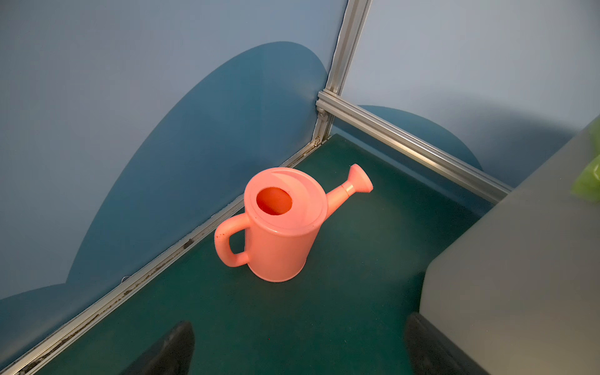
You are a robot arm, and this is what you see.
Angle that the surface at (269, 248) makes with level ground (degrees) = 89 degrees
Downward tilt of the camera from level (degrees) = 44 degrees
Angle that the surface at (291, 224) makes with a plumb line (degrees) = 85 degrees
